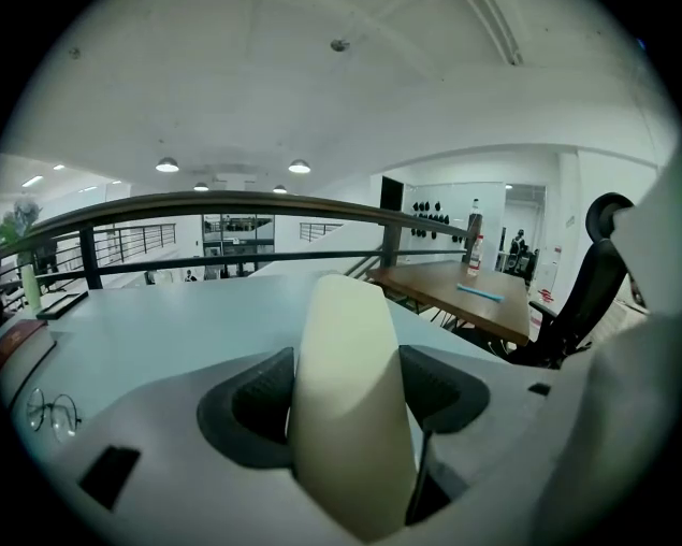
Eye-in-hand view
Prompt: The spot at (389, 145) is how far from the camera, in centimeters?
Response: 235.7 centimeters.

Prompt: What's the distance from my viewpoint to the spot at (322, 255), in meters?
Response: Maybe 0.717 meters.

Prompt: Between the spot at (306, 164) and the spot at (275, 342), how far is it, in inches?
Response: Roughly 156.8 inches.

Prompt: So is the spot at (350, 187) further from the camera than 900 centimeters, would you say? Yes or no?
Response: No

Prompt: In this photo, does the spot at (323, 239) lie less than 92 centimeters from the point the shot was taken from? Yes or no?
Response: No

